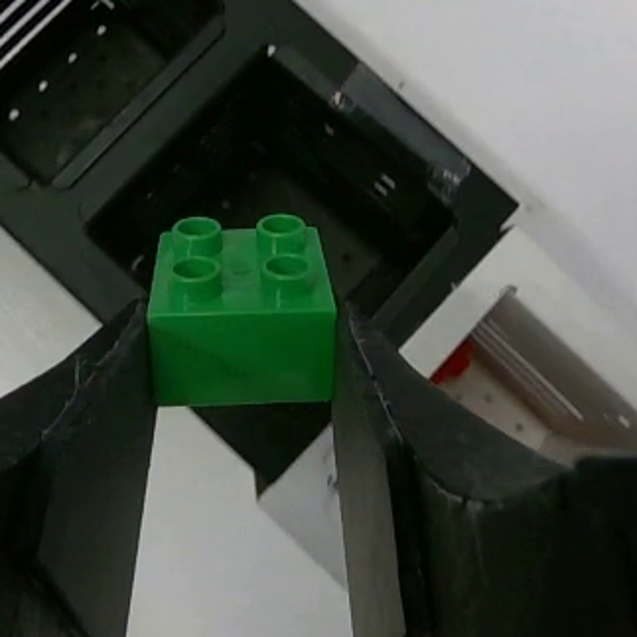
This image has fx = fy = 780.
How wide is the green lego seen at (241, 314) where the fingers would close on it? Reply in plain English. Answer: The green lego seen at (241, 314) has a width of 3.1 cm.
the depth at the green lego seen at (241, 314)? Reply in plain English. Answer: The green lego seen at (241, 314) has a depth from the camera of 12.8 cm.
